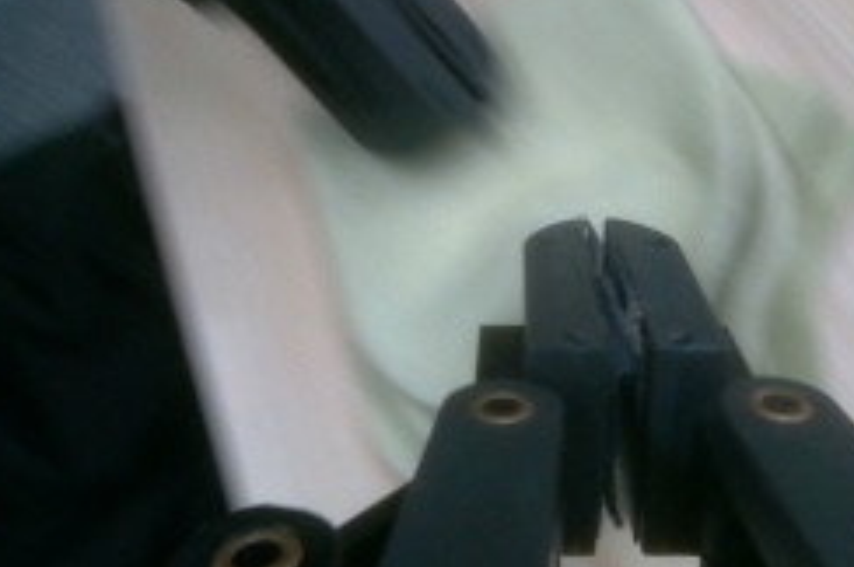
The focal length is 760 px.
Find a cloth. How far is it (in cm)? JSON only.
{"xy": [645, 134], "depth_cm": 15.2}
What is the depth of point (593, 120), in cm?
15.4
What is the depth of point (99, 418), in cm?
21.9
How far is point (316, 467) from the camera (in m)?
0.13
